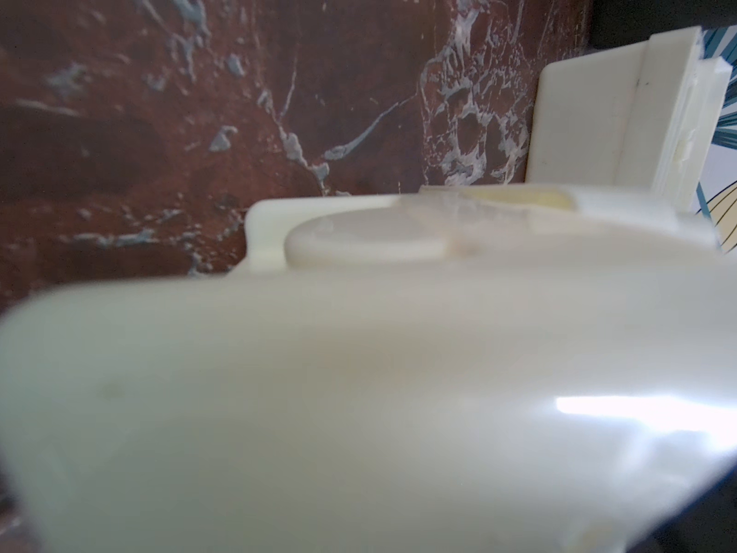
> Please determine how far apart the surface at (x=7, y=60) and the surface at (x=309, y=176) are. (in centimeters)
7.6 centimeters.
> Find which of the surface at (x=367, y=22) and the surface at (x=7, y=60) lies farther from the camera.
The surface at (x=367, y=22).
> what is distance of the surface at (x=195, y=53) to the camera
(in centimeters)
7.8 centimeters.
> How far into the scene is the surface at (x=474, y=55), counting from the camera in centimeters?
17.0 centimeters.
